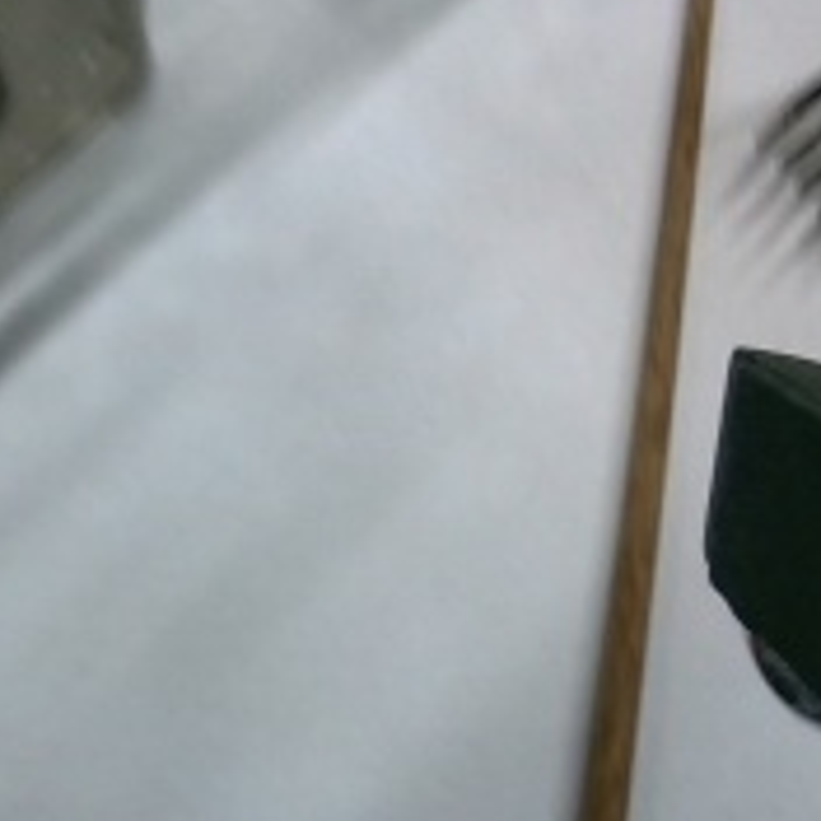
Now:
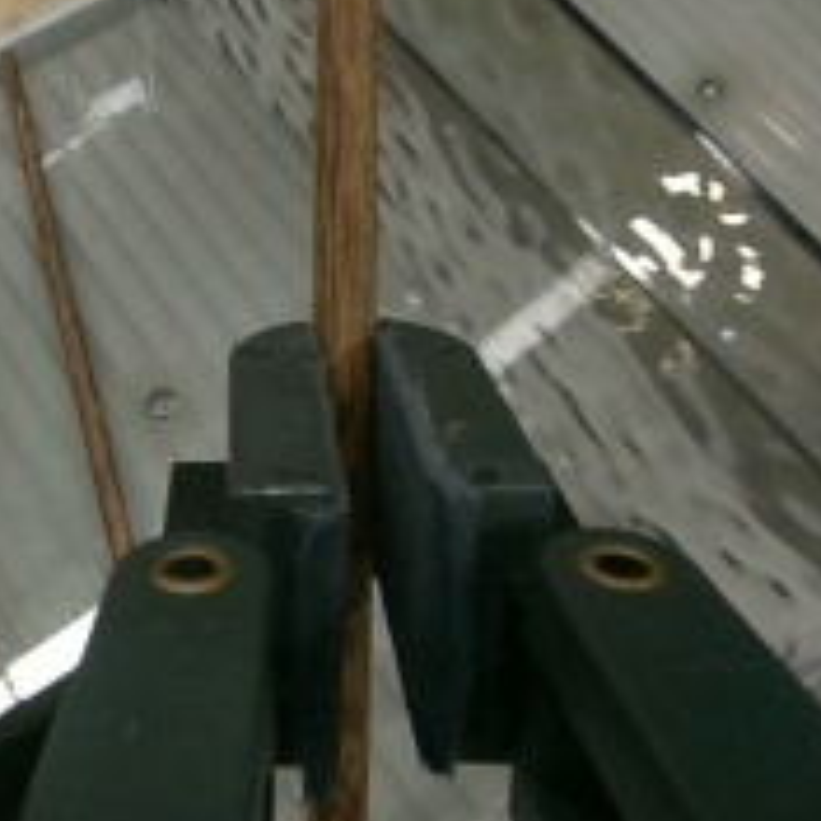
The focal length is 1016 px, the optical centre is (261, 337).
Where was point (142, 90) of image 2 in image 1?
out of view
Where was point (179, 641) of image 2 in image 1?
on the gripper
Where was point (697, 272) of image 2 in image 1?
out of view
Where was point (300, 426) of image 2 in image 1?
on the gripper
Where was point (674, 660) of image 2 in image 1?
on the gripper
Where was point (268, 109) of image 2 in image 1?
out of view
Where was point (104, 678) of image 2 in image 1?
on the gripper
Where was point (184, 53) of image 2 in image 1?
out of view
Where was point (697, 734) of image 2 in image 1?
on the gripper
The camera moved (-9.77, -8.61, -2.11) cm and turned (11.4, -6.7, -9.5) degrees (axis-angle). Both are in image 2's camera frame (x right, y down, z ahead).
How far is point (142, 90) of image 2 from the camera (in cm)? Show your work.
Match in image 1: out of view, so can't triangulate
Estimated depth ≈ 29.7 cm
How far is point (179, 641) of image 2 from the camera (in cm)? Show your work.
Match in image 1: it moves with the camera, so can't triangulate
Estimated depth ≈ 6.2 cm
